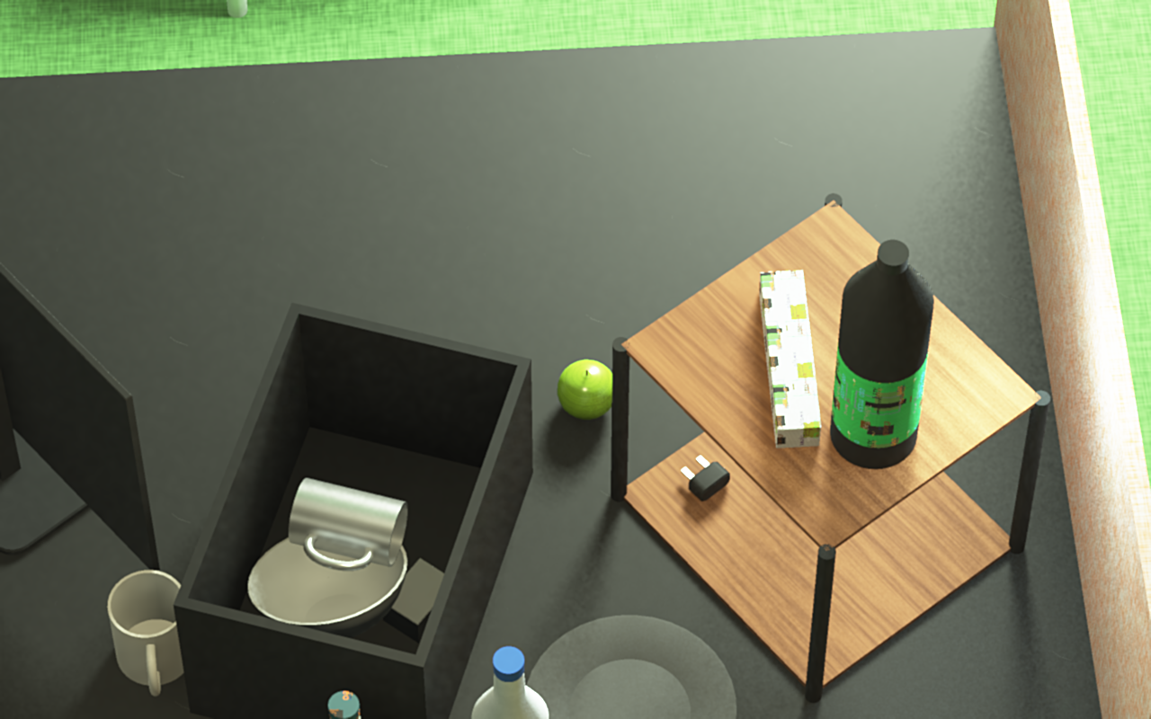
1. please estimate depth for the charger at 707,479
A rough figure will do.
About 15 feet.
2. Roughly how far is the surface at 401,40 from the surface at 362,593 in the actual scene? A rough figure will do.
About 5 feet.
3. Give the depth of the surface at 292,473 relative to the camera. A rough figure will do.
About 15 feet.
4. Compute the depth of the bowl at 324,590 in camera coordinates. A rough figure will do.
About 14 feet.
